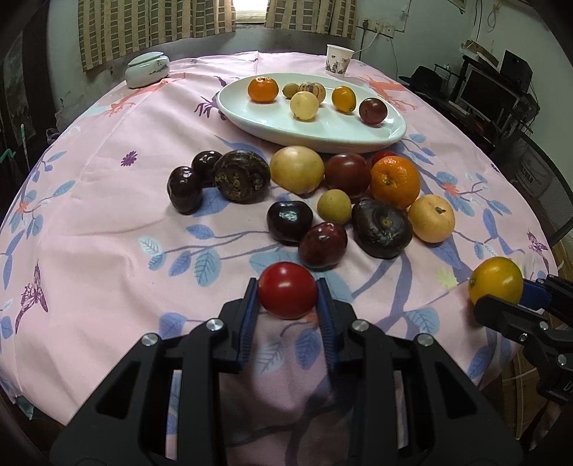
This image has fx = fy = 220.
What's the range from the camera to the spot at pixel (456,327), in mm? 94
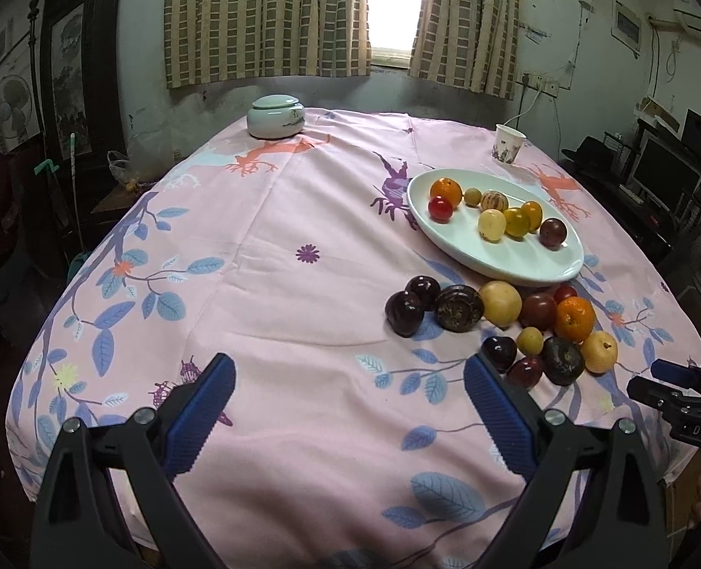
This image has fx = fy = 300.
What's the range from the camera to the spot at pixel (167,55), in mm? 806
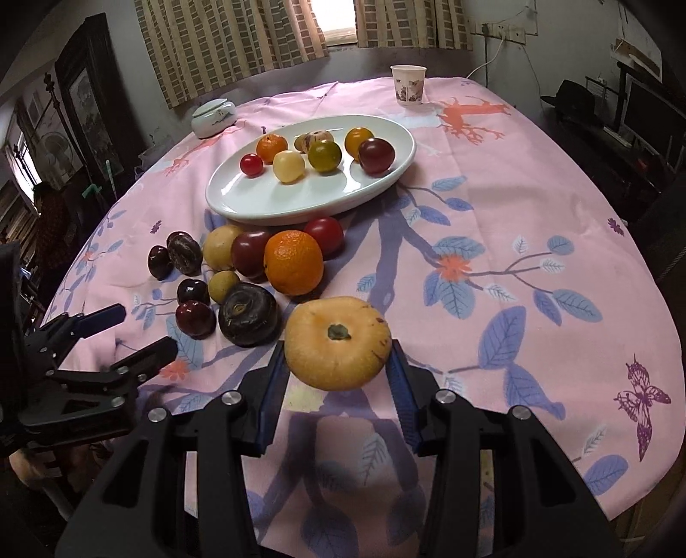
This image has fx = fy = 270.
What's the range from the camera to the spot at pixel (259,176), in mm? 319
